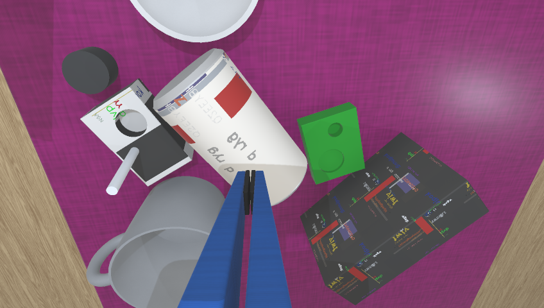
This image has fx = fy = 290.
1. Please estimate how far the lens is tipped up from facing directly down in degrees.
29
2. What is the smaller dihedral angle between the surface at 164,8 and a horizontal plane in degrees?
44
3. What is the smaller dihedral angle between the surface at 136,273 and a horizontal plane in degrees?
85
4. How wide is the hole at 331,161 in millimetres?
26
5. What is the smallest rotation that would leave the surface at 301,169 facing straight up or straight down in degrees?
52
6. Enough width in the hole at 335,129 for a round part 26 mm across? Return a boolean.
False
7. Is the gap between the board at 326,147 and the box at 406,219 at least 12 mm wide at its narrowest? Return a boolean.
False
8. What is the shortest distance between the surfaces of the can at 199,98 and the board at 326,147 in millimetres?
8
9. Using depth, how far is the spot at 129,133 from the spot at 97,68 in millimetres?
53
